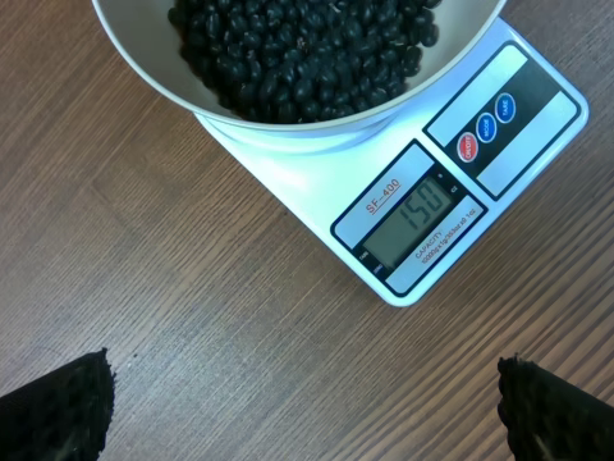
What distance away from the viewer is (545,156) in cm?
21.8

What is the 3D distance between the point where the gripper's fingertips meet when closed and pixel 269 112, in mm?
135

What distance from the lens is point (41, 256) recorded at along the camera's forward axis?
0.268 meters

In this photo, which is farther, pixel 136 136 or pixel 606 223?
pixel 136 136

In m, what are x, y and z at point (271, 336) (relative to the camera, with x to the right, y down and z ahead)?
(-0.021, 0.063, 0.247)

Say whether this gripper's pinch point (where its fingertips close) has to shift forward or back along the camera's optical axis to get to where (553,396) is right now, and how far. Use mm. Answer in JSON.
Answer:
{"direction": "back", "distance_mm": 17}

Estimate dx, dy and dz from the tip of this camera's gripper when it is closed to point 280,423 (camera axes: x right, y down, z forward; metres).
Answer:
(-0.017, 0.079, 0.149)

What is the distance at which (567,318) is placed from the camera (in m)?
0.228

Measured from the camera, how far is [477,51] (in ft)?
0.715

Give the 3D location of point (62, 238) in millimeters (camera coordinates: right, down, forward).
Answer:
(-156, 5, 267)

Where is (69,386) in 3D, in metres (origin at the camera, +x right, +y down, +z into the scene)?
(-0.046, 0.030, 0.080)

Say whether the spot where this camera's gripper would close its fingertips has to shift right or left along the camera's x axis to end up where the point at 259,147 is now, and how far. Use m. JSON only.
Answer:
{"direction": "left", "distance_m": 0.026}

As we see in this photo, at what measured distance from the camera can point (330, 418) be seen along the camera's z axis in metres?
0.241

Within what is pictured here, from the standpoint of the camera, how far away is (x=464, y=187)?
22.0 cm

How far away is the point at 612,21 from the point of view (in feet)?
0.764

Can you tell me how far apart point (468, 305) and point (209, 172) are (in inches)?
6.82

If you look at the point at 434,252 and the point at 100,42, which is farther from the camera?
the point at 100,42

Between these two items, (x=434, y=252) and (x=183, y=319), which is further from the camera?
(x=183, y=319)

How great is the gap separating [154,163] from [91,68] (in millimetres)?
77

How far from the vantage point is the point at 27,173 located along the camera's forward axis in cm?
27.2

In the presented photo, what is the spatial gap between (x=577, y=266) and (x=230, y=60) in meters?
0.216

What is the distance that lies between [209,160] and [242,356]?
0.121m

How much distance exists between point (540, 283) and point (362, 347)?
0.352 ft

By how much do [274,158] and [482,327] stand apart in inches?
5.93

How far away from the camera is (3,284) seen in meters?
0.270
